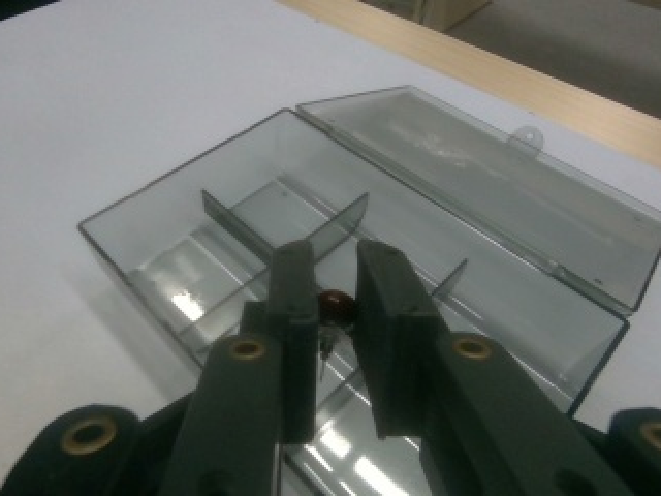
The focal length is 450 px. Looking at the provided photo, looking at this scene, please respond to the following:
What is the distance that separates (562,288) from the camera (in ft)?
0.614

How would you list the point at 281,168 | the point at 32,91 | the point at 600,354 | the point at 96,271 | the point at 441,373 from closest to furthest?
the point at 441,373 → the point at 600,354 → the point at 96,271 → the point at 281,168 → the point at 32,91

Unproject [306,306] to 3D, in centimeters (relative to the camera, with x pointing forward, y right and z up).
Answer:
(7.7, -0.4, -1.0)

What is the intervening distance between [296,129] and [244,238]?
6.8 centimetres

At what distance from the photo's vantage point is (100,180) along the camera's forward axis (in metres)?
0.264

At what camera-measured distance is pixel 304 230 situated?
0.799 ft

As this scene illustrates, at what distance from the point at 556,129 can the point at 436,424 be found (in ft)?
0.986

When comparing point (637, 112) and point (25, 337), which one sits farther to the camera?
point (637, 112)

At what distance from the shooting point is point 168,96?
1.055 ft

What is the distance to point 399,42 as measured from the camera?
1.384ft

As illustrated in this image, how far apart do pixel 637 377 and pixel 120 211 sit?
24.0 cm

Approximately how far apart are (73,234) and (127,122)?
10.2cm

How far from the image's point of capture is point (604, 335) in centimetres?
18.0

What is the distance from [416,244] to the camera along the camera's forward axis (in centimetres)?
23.7

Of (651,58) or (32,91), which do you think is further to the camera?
(651,58)

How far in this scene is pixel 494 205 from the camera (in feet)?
0.872

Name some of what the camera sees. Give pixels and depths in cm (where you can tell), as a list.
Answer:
- small dark-red bead (333, 304): 9.5 cm
- open clear box (168, 222)

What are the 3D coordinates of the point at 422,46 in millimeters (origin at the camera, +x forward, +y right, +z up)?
(419, 84, 185)
